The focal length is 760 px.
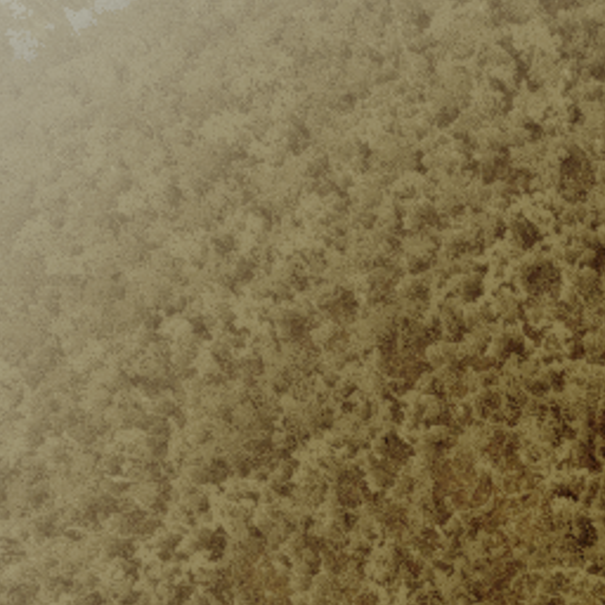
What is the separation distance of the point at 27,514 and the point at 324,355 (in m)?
3.92

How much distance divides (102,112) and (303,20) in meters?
3.75

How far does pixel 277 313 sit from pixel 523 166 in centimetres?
335

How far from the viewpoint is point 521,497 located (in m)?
7.13

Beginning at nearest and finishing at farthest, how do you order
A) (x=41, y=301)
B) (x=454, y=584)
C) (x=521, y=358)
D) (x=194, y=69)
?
(x=454, y=584) → (x=521, y=358) → (x=41, y=301) → (x=194, y=69)

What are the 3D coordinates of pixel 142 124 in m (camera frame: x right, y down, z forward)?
(-2.72, -3.15, 13.11)

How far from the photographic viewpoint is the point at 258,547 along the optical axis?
8356 millimetres

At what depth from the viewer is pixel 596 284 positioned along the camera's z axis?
299 inches

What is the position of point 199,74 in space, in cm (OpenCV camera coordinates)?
(-163, -369, 1189)

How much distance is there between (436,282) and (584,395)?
1.90m

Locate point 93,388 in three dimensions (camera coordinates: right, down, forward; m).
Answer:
(-2.39, 0.87, 9.72)

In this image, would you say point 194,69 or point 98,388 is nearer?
point 98,388

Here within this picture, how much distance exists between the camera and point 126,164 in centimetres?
1223

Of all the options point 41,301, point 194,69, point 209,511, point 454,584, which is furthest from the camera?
point 194,69

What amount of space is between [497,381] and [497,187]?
2.33 meters

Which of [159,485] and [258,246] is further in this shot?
[258,246]

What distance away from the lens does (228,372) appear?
9.64 meters

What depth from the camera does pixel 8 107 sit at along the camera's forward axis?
1525 cm

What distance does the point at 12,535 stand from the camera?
9.72 metres

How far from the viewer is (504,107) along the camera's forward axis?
30.5 feet

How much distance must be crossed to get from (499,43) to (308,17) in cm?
361

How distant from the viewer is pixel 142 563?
8.45 m

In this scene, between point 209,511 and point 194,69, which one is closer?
point 209,511
